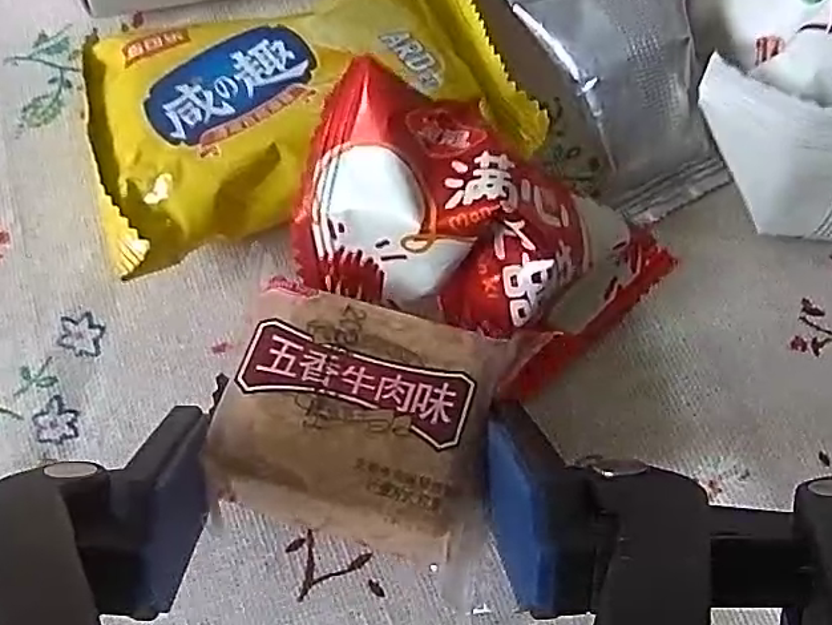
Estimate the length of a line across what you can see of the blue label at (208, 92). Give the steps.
Actual size ~ 3.3 cm
Opposite edges: (151, 124), (302, 41)
Size in the image = sqrt((302 - 151)**2 + (124 - 41)**2) = 172 px
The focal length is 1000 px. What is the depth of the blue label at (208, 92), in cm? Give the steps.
Distance = focal length * actual size / size in the image = 1000 * 3.3 / 172 = 19.2 cm
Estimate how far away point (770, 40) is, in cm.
17.3
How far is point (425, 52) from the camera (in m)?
0.19
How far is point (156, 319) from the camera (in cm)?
18.4
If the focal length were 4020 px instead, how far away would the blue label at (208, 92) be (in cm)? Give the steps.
Distance = focal length * actual size / size in the image = 4020 * 3.3 / 172 = 77.1 cm
